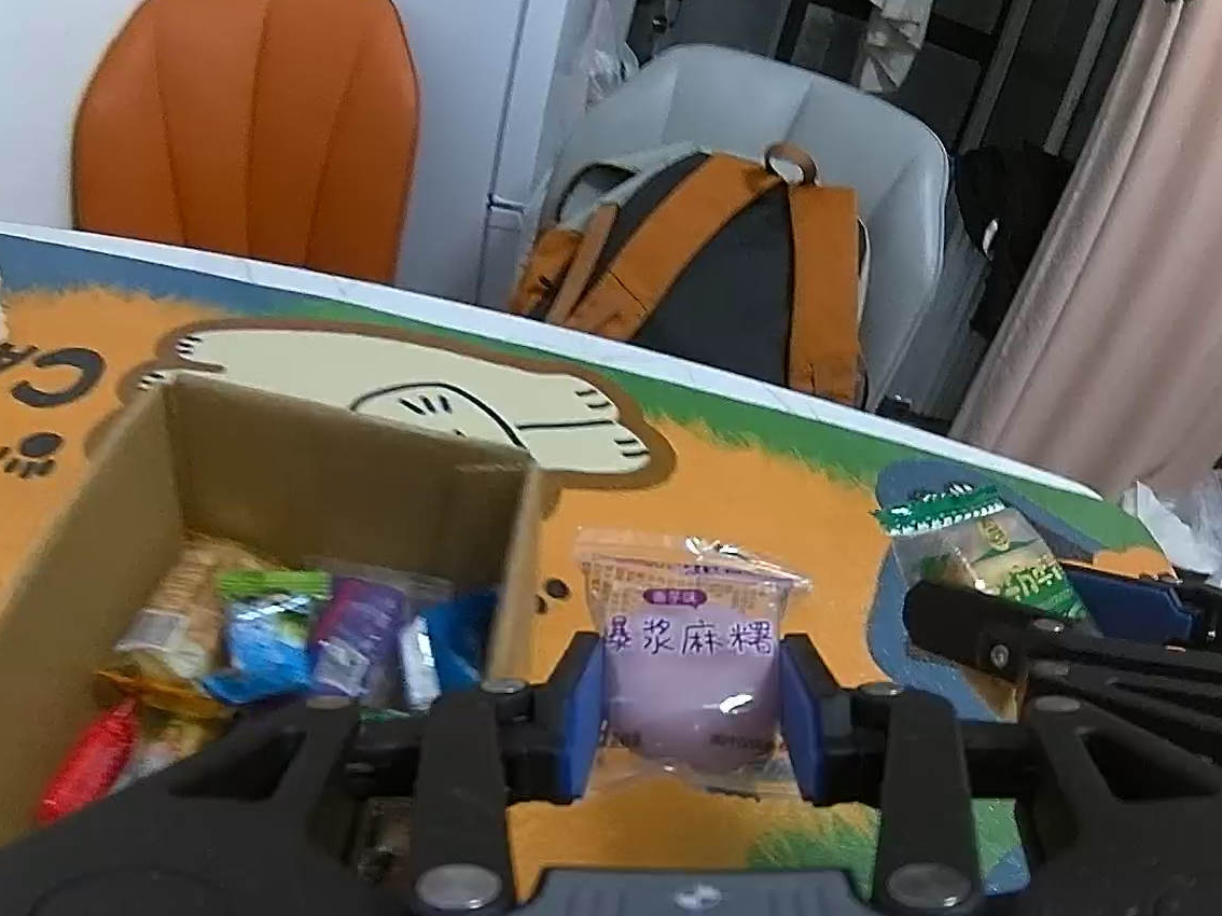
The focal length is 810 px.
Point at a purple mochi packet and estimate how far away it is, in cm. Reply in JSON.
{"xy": [688, 660], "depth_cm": 14.8}
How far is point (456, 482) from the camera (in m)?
0.28
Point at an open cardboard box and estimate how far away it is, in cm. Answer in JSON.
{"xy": [142, 497], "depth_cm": 24.9}
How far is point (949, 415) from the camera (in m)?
1.96
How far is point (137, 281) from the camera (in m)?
0.47
